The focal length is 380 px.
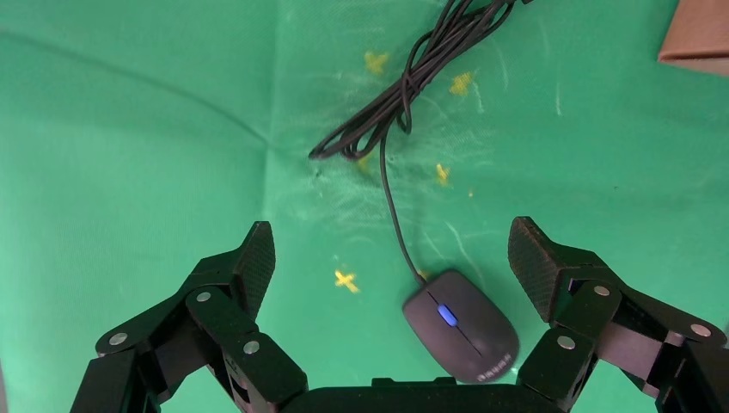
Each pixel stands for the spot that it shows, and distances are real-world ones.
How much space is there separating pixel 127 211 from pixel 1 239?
0.073 metres

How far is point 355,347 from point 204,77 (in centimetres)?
21.8

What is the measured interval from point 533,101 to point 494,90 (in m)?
0.029

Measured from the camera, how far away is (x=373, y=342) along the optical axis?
0.973 feet

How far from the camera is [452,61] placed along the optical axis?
0.230m

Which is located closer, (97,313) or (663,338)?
(663,338)

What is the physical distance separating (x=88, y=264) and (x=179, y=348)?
19.1 centimetres

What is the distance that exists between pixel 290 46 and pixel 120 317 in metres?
0.211

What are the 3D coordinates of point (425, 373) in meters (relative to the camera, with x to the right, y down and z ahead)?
(0.050, 0.139, 0.319)

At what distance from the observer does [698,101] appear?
0.269m

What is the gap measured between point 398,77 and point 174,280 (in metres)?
0.197

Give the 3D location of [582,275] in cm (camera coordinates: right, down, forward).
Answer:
(6.2, 1.9, 10.8)

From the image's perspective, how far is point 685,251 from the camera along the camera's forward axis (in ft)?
1.045

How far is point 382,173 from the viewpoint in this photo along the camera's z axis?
24.5cm

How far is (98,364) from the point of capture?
7.9cm

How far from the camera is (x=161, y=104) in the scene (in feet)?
0.695

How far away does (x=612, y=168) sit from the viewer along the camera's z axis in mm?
277

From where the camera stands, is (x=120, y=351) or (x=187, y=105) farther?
(x=187, y=105)

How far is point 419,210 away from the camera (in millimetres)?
262

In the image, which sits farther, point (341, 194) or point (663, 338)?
point (341, 194)

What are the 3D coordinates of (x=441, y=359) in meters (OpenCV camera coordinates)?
(0.058, 0.115, 0.291)
